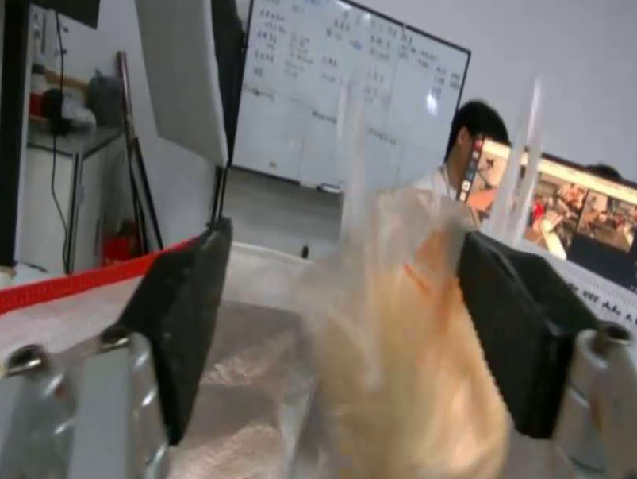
depth to pixel column 305, row 38: 2.6m.
camera depth of pixel column 206, row 53: 1.4m.
proximity winner pixel column 614, row 261 vs pixel column 295, row 172: Pixel column 614, row 261.
pixel column 310, row 4 z-depth: 2.5m.
depth of pixel column 590, row 105: 3.2m.
